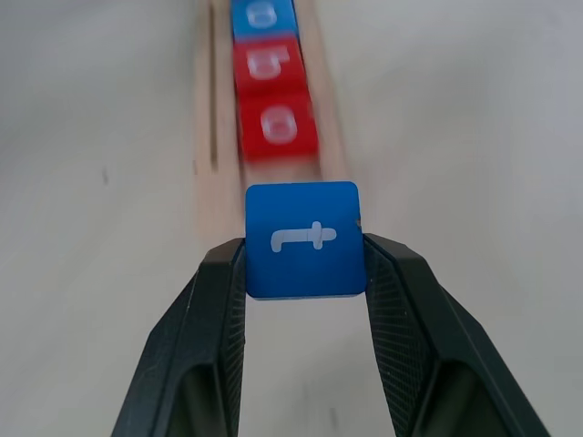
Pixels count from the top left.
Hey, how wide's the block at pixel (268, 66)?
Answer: 3.2 cm
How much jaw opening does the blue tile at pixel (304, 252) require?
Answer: 3.1 cm
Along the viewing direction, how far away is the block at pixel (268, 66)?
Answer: 16.6 cm
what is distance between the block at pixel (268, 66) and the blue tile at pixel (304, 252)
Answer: 10.8 cm
